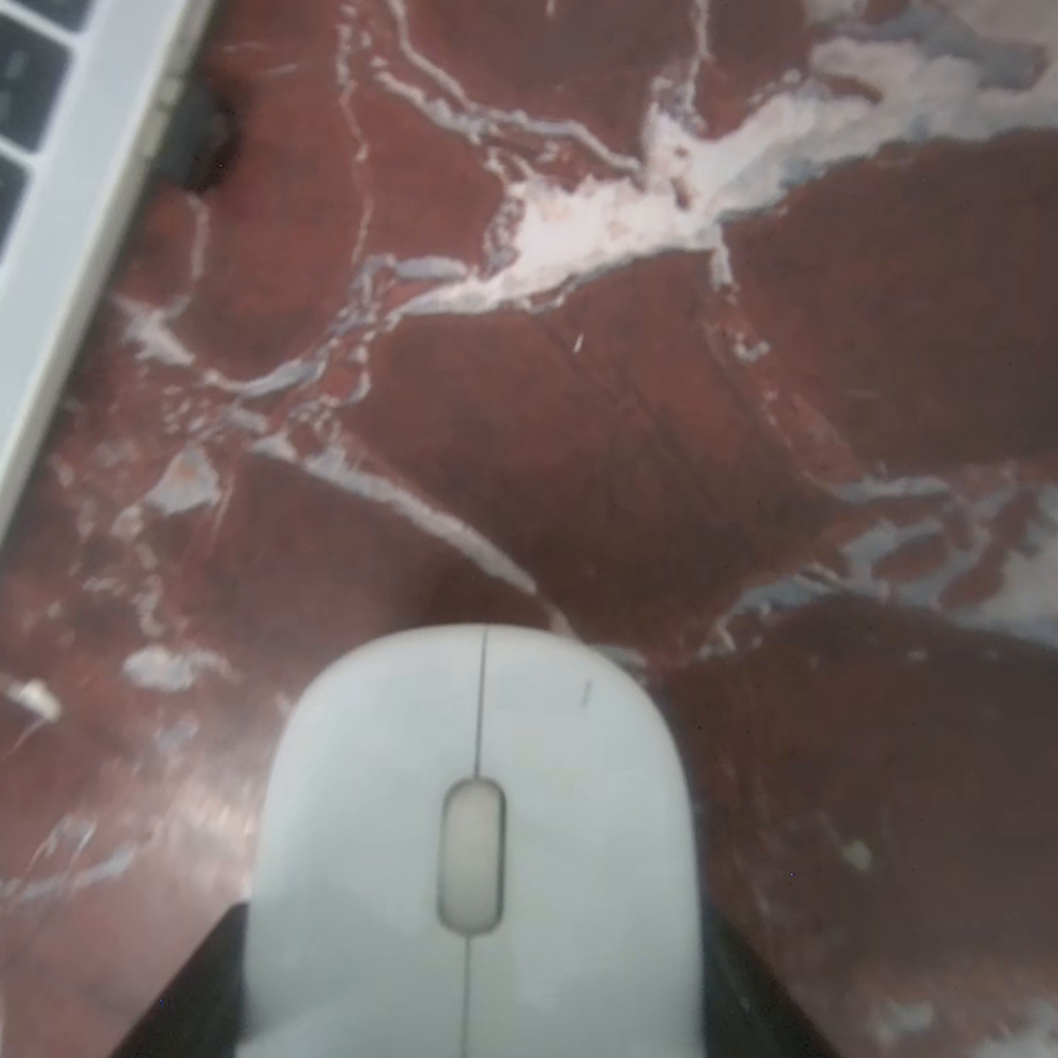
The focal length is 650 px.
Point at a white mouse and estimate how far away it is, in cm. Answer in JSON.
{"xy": [472, 933], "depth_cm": 7.4}
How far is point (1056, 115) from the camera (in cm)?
9.1
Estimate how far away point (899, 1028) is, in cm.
10.3
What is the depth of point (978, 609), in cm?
9.7
